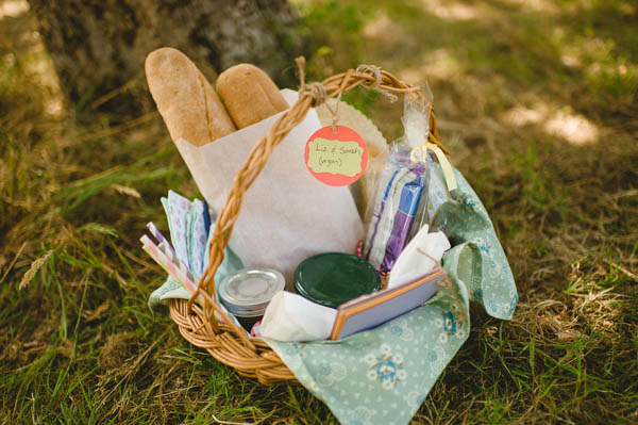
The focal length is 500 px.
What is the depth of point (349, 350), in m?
0.495
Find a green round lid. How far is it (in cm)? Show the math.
Position in the image: (335, 278)
Edge pixels: (295, 279), (378, 277)
Apparent size = √((378 - 295)² + (279 - 277)²) = 83 px
Actual size ≈ 10.0 cm
Distance from the camera = focal length × actual size / apparent size = 500 × 10.0 / 83 = 60.2 cm
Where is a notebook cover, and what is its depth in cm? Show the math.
Position in the image: (384, 305)
Edge pixels: (332, 330), (446, 274)
Apparent size = √((446 - 332)² + (330 - 274)²) = 127 px
Actual size ≈ 12.6 cm
Distance from the camera = focal length × actual size / apparent size = 500 × 12.6 / 127 = 49.6 cm
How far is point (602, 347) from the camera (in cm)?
58.7
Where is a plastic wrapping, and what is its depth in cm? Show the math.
Position in the image: (400, 190)
Edge pixels: (381, 271), (425, 85)
Apparent size = √((425 - 381)² + (271 - 85)²) = 191 px
Actual size ≈ 23.6 cm
Distance from the camera = focal length × actual size / apparent size = 500 × 23.6 / 191 = 61.8 cm
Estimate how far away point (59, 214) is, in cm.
82.0
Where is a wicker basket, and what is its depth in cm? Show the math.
Position in the image: (205, 316)
Edge pixels: (208, 352), (349, 70)
Apparent size = √((349 - 208)² + (352 - 70)²) = 315 px
Actual size ≈ 31.8 cm
Distance from the camera = focal length × actual size / apparent size = 500 × 31.8 / 315 = 50.5 cm
